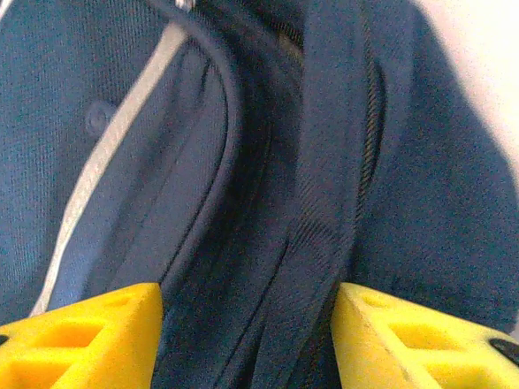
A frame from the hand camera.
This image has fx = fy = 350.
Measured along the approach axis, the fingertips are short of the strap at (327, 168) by 0.9 centimetres.
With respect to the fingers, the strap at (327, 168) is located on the right.
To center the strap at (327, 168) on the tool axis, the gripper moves 2.0 centimetres right and 3.5 centimetres up.
